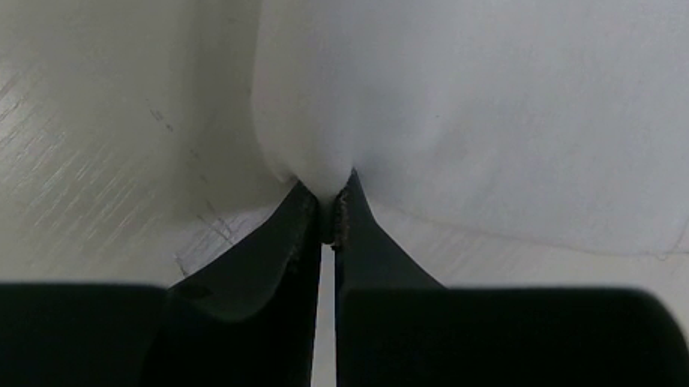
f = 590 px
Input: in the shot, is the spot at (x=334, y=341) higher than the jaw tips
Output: No.
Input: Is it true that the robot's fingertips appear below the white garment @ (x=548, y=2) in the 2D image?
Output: Yes.
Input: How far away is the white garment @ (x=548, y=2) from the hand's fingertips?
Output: The white garment @ (x=548, y=2) is 7.2 centimetres away.
